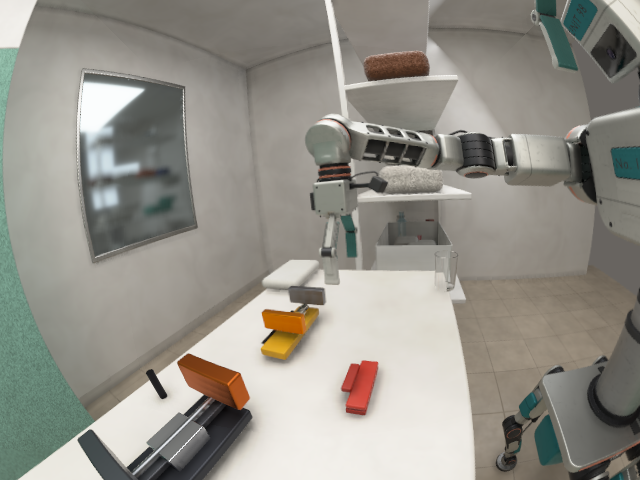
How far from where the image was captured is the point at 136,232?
1.388 m

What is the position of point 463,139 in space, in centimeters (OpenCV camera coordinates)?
(31.5, -22.1, 45.4)

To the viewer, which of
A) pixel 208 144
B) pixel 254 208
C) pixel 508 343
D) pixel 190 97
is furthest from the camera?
pixel 254 208

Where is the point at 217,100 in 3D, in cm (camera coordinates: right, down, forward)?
(-102.1, -139.0, 206.9)

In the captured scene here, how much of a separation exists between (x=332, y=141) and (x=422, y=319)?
1.392 ft

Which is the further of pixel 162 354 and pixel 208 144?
pixel 208 144

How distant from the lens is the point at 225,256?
7.503 feet

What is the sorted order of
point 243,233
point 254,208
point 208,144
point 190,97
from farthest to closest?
point 254,208
point 243,233
point 208,144
point 190,97

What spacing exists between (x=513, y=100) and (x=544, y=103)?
14.87 inches

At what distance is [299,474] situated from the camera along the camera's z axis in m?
0.204

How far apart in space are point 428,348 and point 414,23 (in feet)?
5.635

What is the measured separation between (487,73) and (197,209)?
2.964 metres

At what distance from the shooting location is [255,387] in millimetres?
366

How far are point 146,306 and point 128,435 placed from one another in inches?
60.85

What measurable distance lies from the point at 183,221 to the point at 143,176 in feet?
1.665

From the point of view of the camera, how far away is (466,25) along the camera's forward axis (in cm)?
146.7

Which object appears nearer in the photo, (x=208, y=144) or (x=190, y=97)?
(x=190, y=97)

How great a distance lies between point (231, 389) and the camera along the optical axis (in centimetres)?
24.8

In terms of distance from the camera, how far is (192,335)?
1.758m

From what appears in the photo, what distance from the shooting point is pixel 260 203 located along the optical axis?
2798 mm

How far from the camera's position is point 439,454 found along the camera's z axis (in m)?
0.200

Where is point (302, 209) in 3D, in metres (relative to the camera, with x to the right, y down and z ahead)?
(-0.186, -0.324, 2.632)

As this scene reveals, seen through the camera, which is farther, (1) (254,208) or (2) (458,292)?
(1) (254,208)
